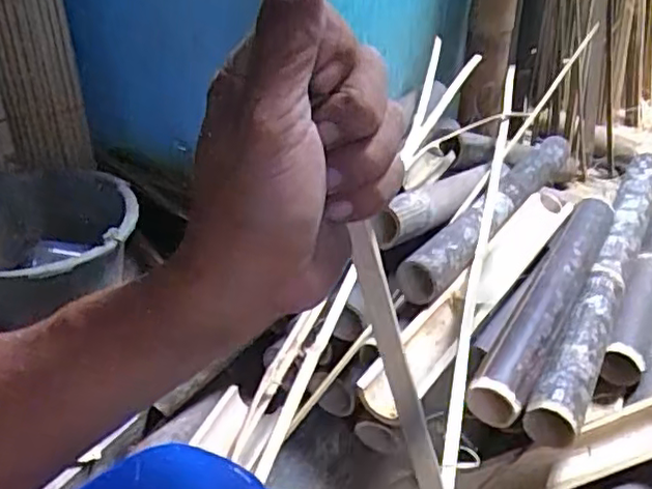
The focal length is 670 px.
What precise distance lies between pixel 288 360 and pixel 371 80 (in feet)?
1.744

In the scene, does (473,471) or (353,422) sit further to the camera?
(353,422)

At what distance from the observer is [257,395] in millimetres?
746

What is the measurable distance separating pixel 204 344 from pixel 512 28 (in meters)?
1.266

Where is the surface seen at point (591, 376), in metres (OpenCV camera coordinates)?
(0.311, 0.155, 0.767)

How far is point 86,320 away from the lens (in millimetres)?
287

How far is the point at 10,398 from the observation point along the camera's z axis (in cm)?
30.0

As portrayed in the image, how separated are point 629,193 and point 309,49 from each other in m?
0.995

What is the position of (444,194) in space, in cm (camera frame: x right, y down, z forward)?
(16.5, -7.0, 92.1)

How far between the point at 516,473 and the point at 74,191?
2.472ft

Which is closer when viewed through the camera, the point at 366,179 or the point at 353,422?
the point at 366,179

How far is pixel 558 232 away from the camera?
0.951 meters

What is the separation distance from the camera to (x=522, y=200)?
1013 millimetres

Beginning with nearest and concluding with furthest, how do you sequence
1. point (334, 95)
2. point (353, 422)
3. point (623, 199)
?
point (334, 95) → point (353, 422) → point (623, 199)

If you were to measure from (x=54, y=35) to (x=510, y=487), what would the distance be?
92.3 cm

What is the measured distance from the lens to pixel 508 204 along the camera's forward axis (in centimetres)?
98.3

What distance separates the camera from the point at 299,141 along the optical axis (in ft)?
0.789

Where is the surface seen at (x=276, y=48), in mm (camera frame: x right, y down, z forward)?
(-19, -75, 255)

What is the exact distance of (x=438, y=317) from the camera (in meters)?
0.818

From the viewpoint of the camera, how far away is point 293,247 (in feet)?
0.849

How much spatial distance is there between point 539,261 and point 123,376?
73.4cm

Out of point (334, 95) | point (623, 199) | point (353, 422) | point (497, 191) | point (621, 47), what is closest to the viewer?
point (334, 95)
